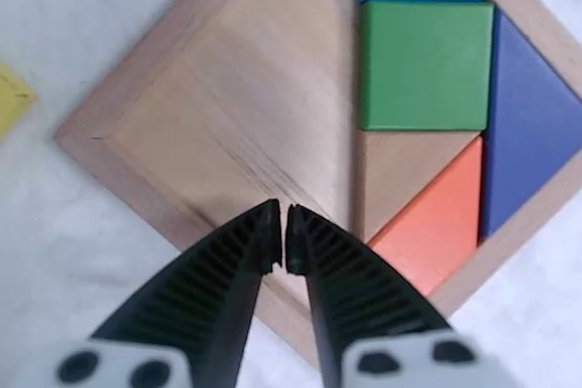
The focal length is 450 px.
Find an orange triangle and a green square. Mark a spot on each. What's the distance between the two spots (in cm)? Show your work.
Orange triangle: pixel (428, 239), depth ≈ 13.2 cm
Green square: pixel (426, 49), depth ≈ 12.5 cm
Offset in the image plane ≈ 5.4 cm
Depth offset = 13.2 - 12.5 = 0.7 cm
Distance = sqrt(offset in the image plane^2 + depth offset^2) = sqrt(5.4^2 + 0.7^2) = 5.4 cm
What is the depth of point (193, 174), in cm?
13.2
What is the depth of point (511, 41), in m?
0.126
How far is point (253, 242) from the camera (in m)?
0.105
